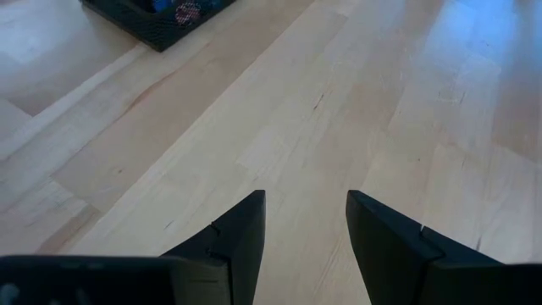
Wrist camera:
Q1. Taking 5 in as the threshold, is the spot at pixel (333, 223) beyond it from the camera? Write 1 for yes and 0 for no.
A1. 1

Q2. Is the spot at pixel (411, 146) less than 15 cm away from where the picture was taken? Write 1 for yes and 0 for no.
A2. 0

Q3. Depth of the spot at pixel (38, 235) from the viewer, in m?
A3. 0.162 m

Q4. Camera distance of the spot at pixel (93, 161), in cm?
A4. 19.0 cm

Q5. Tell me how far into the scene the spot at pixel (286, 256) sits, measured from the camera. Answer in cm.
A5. 18.2 cm

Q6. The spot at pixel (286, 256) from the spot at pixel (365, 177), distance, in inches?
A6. 3.6 in

